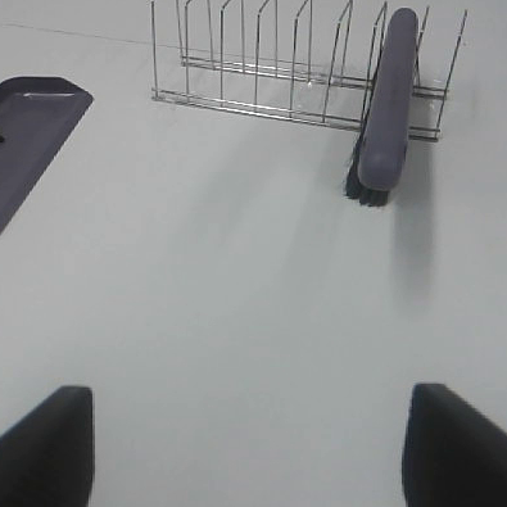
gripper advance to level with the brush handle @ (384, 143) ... 31 centimeters
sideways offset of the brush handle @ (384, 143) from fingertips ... Right by 9 centimeters
